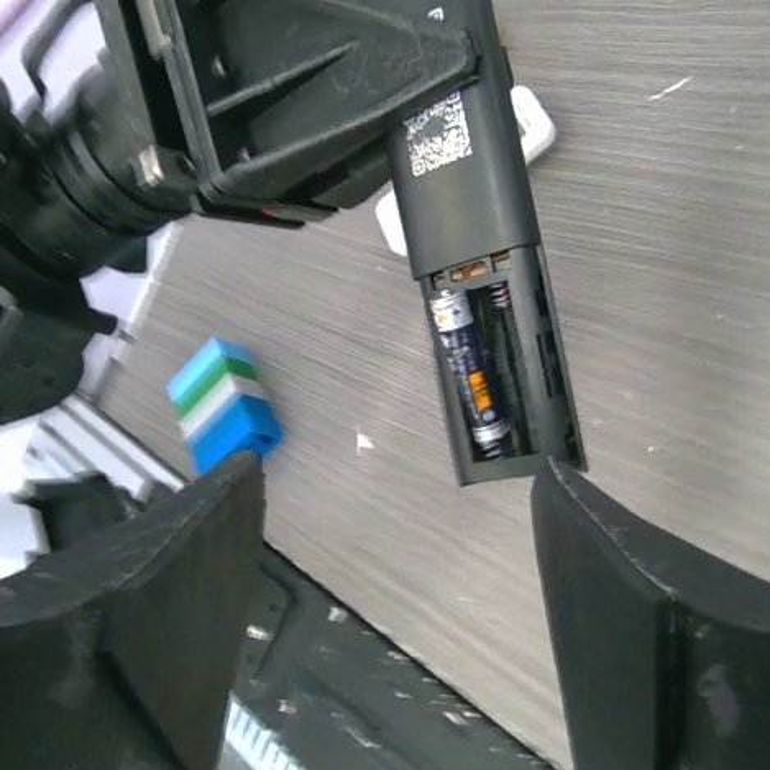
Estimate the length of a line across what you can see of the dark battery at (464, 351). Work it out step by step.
True size ≈ 4.8 cm
Edges: (444, 290), (500, 457)
Size in pixels = √((500 − 444)² + (457 − 290)²) = 176 px
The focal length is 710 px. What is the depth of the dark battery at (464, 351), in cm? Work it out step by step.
Distance = focal length × true size / size in pixels = 710 × 4.8 / 176 = 19.4 cm
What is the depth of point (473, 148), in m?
0.18
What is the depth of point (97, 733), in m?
0.07
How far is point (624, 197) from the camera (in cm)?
41.8
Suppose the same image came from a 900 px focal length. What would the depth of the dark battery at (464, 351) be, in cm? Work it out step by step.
Distance = focal length × true size / size in pixels = 900 × 4.8 / 176 = 24.5 cm
